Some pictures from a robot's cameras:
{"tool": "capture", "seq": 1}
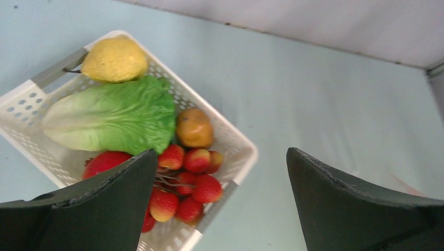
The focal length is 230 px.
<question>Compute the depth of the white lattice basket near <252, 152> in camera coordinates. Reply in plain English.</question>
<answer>From the viewpoint of this photo, the white lattice basket near <252, 152> is 340 mm away.</answer>
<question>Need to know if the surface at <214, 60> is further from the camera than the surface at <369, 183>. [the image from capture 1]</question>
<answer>yes</answer>
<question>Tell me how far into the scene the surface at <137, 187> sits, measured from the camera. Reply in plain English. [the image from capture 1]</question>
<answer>From the look of it, the surface at <137, 187> is 116 mm from the camera.</answer>
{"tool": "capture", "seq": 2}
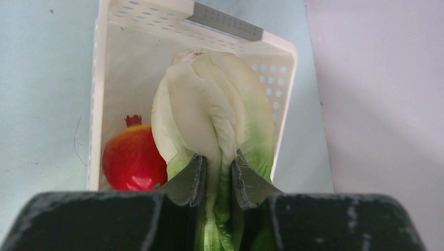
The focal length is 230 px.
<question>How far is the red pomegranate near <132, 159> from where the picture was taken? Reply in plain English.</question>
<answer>The photo places the red pomegranate near <132, 159> at a depth of 195 mm.</answer>
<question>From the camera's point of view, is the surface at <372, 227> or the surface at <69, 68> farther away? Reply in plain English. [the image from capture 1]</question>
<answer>Between the surface at <69, 68> and the surface at <372, 227>, the greater distance from the camera belongs to the surface at <69, 68>.</answer>
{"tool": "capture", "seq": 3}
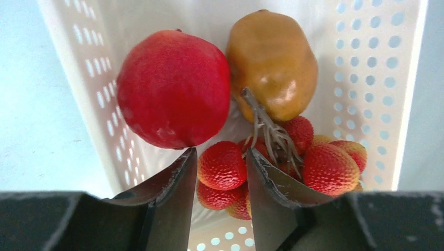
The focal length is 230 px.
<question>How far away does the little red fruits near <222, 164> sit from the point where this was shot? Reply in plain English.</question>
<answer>From the viewpoint of this photo, the little red fruits near <222, 164> are 164 mm away.</answer>
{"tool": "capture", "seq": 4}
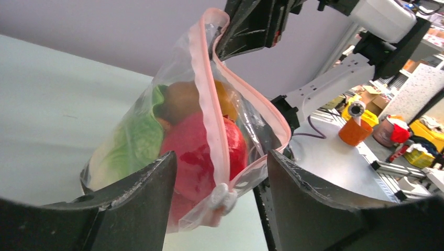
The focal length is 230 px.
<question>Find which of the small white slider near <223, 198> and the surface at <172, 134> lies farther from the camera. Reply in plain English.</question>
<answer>Comparing the small white slider near <223, 198> with the surface at <172, 134>, the object at greater depth is the surface at <172, 134>.</answer>
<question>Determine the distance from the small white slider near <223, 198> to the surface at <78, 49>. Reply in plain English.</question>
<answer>The direct distance between the small white slider near <223, 198> and the surface at <78, 49> works out to 735 mm.</answer>
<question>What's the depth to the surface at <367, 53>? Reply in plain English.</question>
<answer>From where the picture was taken, the surface at <367, 53> is about 495 mm away.</answer>
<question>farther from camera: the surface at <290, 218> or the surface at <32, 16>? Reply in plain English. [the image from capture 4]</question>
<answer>Given the surface at <290, 218> and the surface at <32, 16>, the farther one from the lens is the surface at <32, 16>.</answer>
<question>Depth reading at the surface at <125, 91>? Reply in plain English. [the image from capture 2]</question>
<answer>The depth of the surface at <125, 91> is 236 mm.</answer>
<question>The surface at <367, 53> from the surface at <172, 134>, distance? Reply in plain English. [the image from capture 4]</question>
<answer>A straight line from the surface at <367, 53> to the surface at <172, 134> would be 506 mm long.</answer>
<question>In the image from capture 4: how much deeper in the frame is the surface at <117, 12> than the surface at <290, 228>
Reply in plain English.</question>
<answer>Relative to the surface at <290, 228>, the surface at <117, 12> is further back by 526 mm.</answer>
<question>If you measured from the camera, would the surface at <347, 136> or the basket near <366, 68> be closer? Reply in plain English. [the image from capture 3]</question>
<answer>From the camera's viewpoint, the closer of the surface at <347, 136> and the basket near <366, 68> is the basket near <366, 68>.</answer>
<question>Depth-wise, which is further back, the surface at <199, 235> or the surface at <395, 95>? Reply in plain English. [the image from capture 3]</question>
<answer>Between the surface at <199, 235> and the surface at <395, 95>, the more distant from the lens is the surface at <199, 235>.</answer>
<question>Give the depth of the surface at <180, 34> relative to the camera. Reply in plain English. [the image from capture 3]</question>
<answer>The z-distance from the camera to the surface at <180, 34> is 131 mm.</answer>
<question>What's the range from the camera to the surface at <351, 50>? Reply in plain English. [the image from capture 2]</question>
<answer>The surface at <351, 50> has a depth from the camera of 376 mm.</answer>
